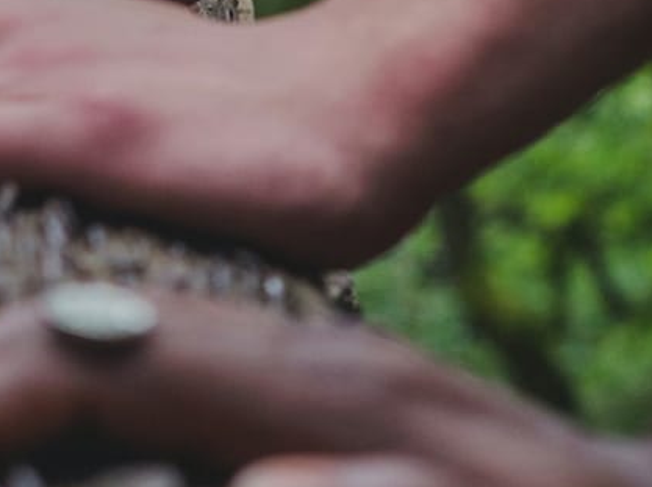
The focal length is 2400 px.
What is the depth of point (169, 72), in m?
0.51
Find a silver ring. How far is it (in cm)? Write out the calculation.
Location: (99, 316)
Edges: (42, 308), (155, 323)
Size in pixels = sqrt((155 - 42)^2 + (323 - 308)^2) = 114 px
Real size ≈ 2.1 cm
Distance = focal length * real size / size in pixels = 2400 * 2.1 / 114 = 44.2 cm
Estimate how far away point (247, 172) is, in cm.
50.4
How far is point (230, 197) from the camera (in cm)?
50.7
